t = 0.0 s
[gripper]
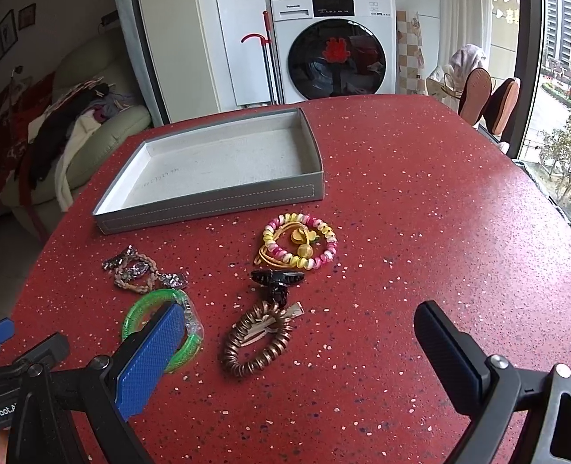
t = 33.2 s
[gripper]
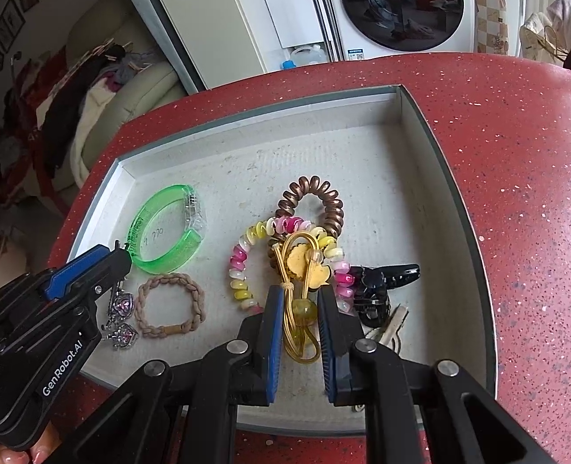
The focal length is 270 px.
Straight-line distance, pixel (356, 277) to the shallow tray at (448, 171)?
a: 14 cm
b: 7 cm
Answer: b
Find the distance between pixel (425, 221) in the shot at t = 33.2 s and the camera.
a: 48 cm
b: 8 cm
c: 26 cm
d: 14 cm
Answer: d
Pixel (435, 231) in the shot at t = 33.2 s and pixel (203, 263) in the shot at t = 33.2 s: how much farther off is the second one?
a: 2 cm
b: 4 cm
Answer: b
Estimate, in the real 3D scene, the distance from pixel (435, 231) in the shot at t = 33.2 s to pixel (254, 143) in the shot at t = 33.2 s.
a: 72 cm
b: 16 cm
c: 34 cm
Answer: b
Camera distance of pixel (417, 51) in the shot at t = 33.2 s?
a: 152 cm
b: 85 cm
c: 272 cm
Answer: b
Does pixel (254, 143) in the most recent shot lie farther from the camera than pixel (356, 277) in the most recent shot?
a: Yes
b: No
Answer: a
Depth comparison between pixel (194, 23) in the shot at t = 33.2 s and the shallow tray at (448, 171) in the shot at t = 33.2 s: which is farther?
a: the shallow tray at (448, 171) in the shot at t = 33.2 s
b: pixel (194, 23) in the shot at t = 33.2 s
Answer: b
